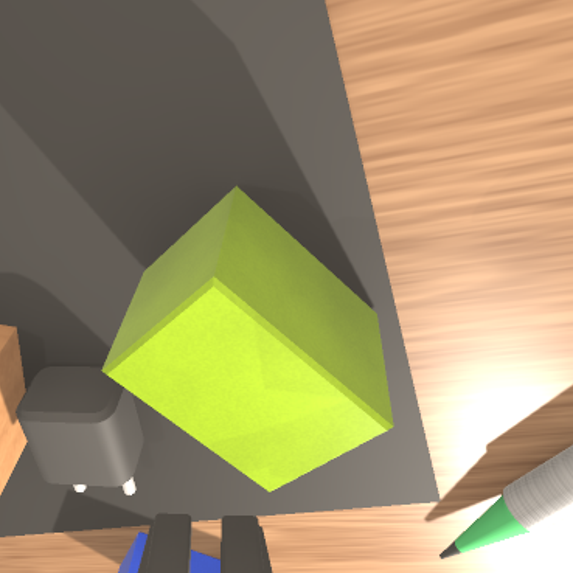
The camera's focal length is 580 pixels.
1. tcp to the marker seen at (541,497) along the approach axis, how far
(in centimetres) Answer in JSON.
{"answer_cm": 5.4}
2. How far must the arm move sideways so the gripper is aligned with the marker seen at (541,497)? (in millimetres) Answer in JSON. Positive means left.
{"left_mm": -104}
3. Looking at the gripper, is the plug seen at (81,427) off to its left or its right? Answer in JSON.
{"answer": "left"}
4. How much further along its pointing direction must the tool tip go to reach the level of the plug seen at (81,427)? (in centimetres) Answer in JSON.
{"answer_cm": 5.2}
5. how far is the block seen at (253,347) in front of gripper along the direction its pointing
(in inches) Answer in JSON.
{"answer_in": 0.3}
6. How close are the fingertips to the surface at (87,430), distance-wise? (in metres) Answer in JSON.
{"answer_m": 0.064}
